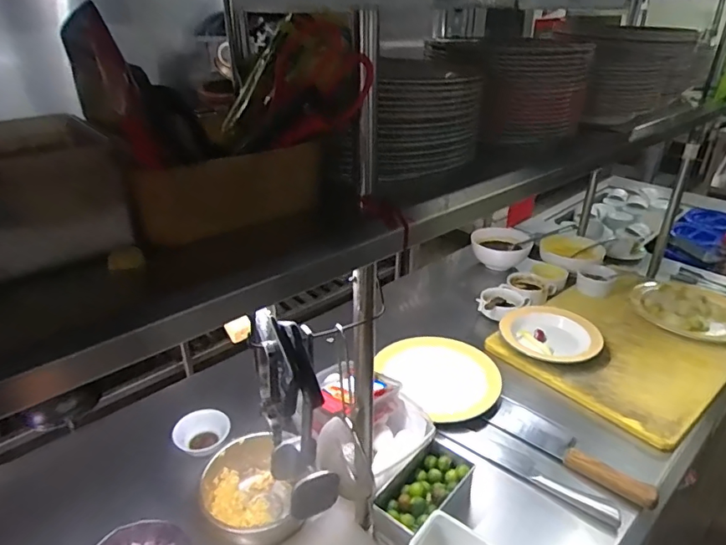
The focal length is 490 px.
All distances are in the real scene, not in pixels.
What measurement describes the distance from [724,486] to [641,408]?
1.33 m

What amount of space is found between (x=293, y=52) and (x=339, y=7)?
0.301ft

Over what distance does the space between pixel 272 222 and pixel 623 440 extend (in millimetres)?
731

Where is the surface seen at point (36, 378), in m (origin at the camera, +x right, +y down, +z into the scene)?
(-0.191, 0.062, 0.289)

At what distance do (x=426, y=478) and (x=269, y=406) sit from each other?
0.34m

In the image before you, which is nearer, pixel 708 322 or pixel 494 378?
pixel 494 378

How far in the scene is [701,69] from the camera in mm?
1173

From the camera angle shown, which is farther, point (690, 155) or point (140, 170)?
point (690, 155)

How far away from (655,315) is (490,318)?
1.244 feet

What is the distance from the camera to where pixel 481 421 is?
2.904 feet

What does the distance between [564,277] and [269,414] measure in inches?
38.46

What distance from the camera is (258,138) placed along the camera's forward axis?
429mm

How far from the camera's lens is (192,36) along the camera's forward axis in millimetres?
2082

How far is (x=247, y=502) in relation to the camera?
737 millimetres

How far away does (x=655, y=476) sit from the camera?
78.5 centimetres

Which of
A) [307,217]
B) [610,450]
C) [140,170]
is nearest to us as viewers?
[140,170]

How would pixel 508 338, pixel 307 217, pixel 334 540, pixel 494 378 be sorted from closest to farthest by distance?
pixel 307 217
pixel 334 540
pixel 494 378
pixel 508 338

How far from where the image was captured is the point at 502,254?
55.18 inches

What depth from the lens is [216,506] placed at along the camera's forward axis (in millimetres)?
703

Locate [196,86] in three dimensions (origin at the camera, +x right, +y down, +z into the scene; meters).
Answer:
(-0.704, -0.789, 2.098)

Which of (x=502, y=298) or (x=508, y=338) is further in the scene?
(x=502, y=298)

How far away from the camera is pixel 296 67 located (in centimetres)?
43.2

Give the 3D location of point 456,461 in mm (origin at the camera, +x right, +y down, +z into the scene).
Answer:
(143, 290, 759)
